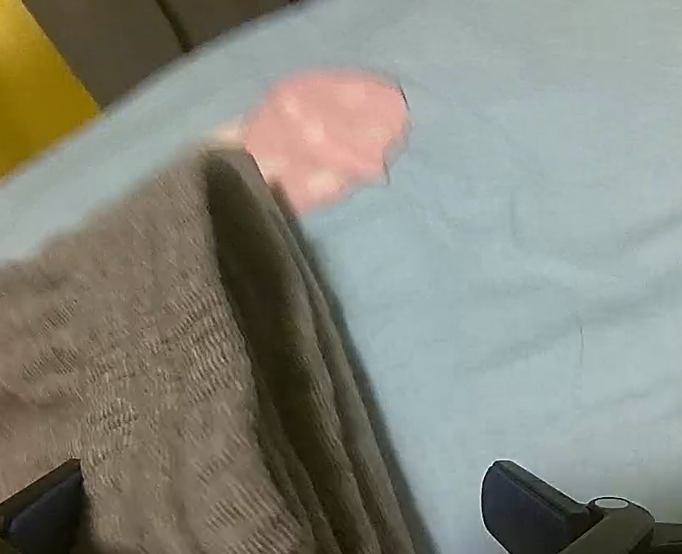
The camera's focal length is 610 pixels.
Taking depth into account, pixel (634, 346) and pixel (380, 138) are 17.1cm apart.
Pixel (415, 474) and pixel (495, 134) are 17.3cm apart.
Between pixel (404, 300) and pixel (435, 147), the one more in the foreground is pixel (404, 300).
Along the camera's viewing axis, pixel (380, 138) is 31.2cm out.
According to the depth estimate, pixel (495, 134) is 28.8cm from the camera.
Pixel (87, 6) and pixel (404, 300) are 97.7cm apart.
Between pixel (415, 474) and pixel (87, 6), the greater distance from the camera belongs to pixel (87, 6).
